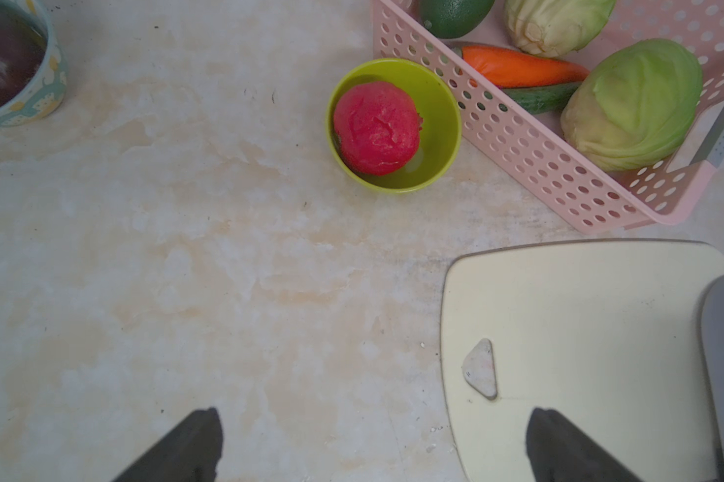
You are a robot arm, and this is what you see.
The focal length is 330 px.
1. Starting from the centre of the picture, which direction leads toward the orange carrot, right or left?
right
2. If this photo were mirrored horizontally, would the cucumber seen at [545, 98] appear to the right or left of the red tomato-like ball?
left
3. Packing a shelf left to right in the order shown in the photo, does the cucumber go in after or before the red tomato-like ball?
after
